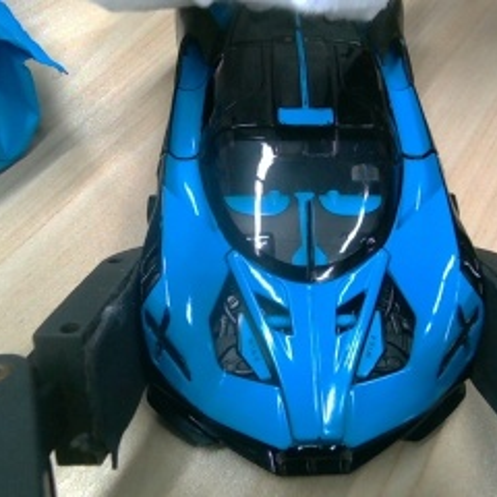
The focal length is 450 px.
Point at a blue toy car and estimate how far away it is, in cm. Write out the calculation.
Position in the image: (311, 274)
Edge pixels: (147, 240), (466, 236)
Size in the image = √((466 - 147)² + (240 - 236)²) = 319 px
True size ≈ 6.0 cm
Depth = focal length · true size / size in the image = 450 · 6.0 / 319 = 8.5 cm
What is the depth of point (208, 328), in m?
0.08
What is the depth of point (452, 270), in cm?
8.0
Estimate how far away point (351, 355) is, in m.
0.07
